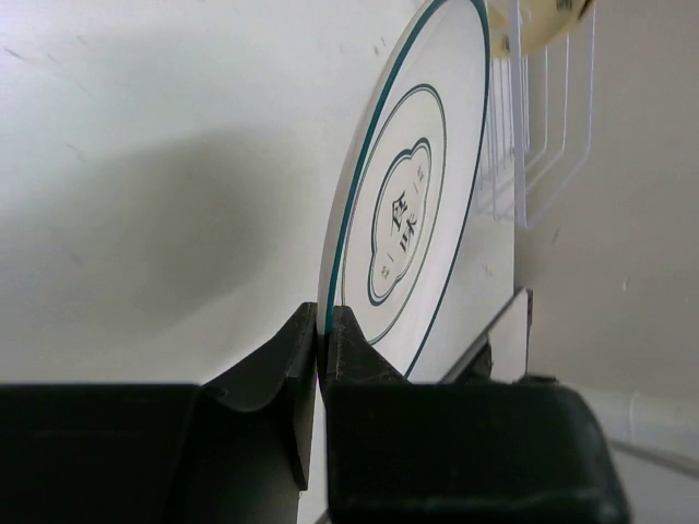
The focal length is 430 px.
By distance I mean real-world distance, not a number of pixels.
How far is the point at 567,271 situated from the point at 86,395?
0.955 metres

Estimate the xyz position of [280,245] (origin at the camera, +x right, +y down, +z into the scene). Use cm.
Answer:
(-5.4, -1.9, 38.2)

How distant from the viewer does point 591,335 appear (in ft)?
2.905

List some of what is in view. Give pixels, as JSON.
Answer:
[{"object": "ring-patterned plate", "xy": [422, 198]}]

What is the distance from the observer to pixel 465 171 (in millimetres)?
236

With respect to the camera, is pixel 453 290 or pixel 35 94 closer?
pixel 35 94

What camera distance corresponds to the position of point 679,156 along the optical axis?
671 millimetres

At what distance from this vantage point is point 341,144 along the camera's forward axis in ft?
1.387

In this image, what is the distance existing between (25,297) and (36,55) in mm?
134

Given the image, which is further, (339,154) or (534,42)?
(534,42)

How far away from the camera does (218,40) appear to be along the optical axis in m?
0.308

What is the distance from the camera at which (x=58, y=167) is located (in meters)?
0.245

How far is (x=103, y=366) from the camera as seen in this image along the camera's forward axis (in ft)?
0.923

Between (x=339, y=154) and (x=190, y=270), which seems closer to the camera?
(x=190, y=270)

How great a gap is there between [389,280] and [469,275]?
0.534m

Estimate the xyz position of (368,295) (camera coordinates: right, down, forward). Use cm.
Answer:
(1.1, 1.2, 18.1)

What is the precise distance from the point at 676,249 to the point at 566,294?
21.0cm

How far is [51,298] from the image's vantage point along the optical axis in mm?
252
